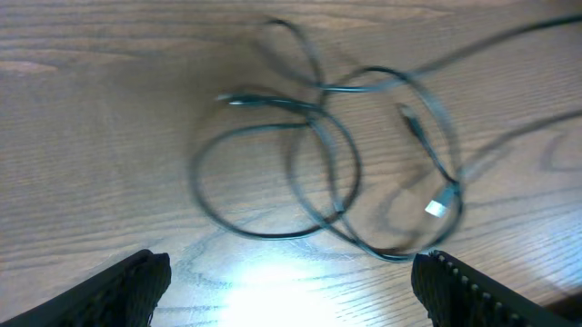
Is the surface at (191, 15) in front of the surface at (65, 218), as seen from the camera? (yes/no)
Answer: no
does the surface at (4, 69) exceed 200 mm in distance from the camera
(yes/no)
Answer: yes
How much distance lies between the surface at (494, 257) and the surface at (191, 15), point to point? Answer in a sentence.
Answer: The distance separating the surface at (494, 257) and the surface at (191, 15) is roughly 435 mm.
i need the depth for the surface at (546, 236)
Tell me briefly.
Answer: The scene depth at the surface at (546, 236) is 358 mm.
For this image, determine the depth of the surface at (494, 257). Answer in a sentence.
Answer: The surface at (494, 257) lies at roughly 342 mm from the camera.
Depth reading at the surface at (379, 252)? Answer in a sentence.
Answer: From the look of it, the surface at (379, 252) is 319 mm from the camera.
